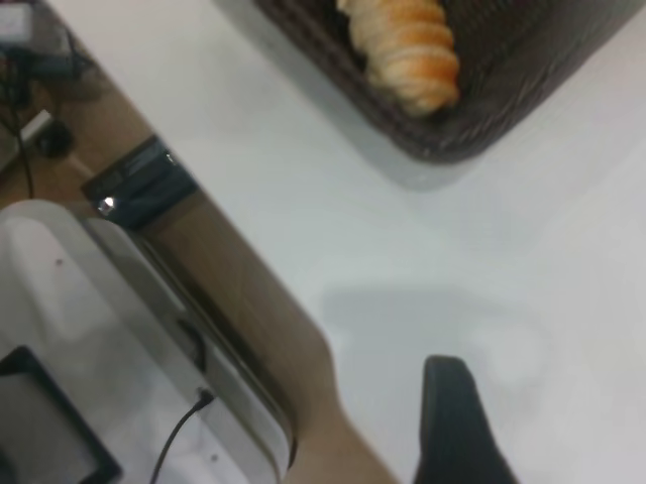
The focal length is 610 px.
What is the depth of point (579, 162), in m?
0.42
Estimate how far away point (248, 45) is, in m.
0.43
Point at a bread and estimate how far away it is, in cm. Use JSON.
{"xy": [404, 46], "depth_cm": 35.6}
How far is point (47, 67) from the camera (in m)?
1.30
